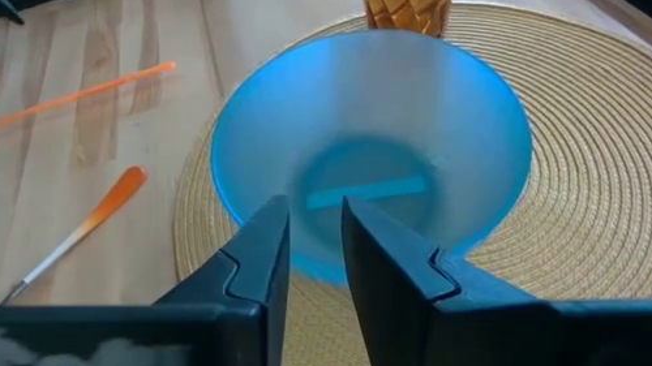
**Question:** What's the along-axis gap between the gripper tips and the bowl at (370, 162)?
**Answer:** 18.3 centimetres

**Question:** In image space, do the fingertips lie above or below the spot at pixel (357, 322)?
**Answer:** Above

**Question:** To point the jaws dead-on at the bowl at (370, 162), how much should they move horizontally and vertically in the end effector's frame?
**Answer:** Right by 5.0 centimetres / down by 6.1 centimetres

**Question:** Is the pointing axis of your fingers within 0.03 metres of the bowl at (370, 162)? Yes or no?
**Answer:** No

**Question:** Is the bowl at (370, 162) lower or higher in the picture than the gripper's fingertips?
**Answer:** Higher

